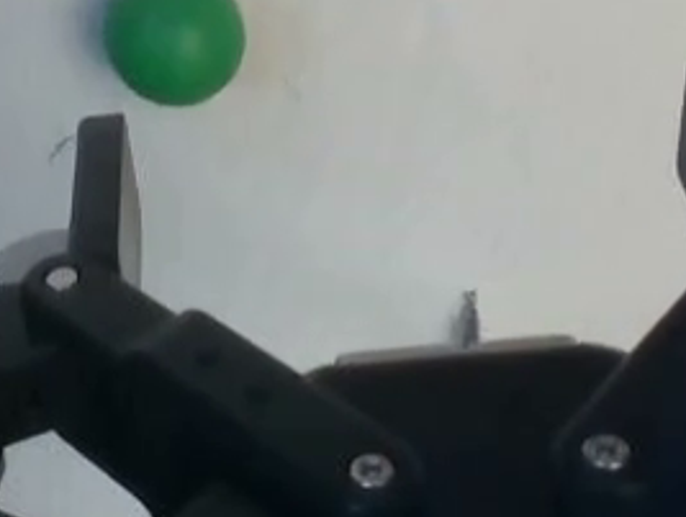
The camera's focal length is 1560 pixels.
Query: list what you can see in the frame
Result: green ball, black gripper, screws, pale surface, dark marks
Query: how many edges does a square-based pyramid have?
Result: 8 edges
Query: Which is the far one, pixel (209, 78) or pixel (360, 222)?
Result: Pixel (360, 222).
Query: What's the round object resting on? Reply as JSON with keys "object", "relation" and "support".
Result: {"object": "green ball", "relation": "on", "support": "white surface"}
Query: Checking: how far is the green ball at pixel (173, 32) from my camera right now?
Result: 46.1 centimeters.
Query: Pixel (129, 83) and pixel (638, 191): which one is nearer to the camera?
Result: Pixel (129, 83).
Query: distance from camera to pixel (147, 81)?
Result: 47.0 centimeters.
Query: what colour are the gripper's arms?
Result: black
